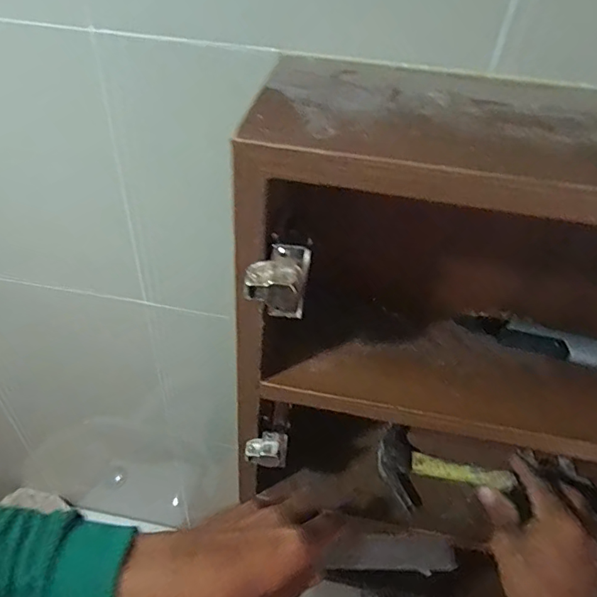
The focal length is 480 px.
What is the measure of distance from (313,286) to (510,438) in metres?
0.274

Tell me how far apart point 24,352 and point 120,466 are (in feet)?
1.301

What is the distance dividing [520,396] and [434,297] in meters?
0.158

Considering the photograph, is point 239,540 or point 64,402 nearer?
point 239,540

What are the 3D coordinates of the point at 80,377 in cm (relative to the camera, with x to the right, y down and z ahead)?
(-55.4, 20.0, 119.8)

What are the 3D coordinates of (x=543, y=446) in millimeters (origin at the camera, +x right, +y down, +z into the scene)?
(189, 114, 384)

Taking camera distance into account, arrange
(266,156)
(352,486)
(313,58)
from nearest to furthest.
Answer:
(266,156)
(313,58)
(352,486)

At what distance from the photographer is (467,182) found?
9.34 inches

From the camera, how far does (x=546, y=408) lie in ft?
1.309

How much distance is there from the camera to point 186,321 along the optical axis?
1.282 metres

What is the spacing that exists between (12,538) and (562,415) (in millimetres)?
415

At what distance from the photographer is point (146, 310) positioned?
1228 millimetres

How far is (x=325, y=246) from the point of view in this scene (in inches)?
22.17

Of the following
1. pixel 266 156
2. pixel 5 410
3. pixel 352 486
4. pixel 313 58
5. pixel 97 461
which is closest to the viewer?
pixel 266 156

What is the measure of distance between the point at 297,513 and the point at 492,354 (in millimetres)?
212

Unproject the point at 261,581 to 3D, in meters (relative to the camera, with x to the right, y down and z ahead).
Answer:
(-0.026, 0.194, 0.336)

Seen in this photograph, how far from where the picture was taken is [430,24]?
24.45 inches

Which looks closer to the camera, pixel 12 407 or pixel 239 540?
pixel 239 540

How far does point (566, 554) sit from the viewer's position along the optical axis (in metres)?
0.408

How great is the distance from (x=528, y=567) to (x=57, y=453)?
1.117 m

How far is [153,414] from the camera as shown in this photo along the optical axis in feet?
4.314

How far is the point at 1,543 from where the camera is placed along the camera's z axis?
317mm
